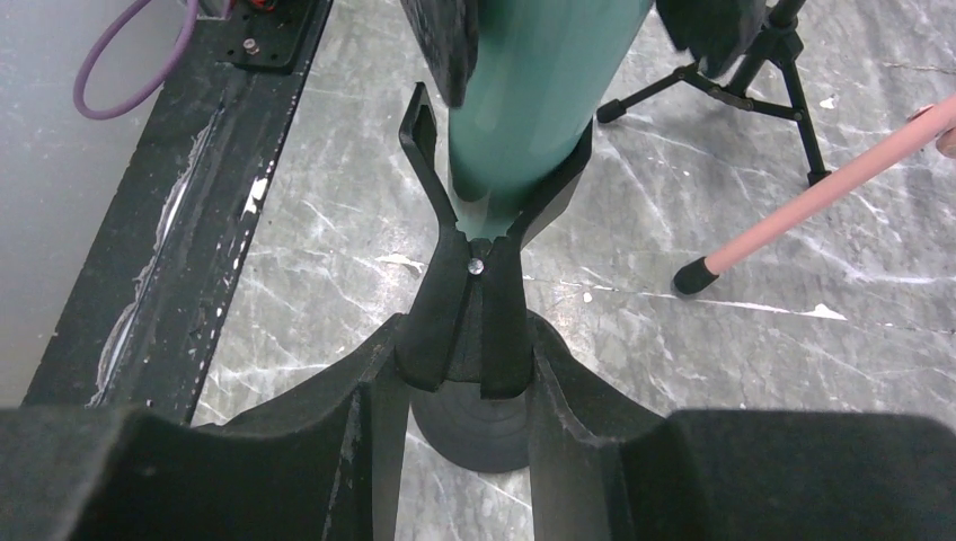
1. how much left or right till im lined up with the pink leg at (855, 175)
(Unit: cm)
right by 19.8
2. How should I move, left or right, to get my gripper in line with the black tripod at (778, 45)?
right
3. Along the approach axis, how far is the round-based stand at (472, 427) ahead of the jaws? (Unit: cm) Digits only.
4.2
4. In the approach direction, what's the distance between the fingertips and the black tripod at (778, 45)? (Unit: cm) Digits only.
23.3
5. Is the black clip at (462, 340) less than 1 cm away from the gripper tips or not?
No.
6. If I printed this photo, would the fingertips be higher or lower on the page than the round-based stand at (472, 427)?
Higher.
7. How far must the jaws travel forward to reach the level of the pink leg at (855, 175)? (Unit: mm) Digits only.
120
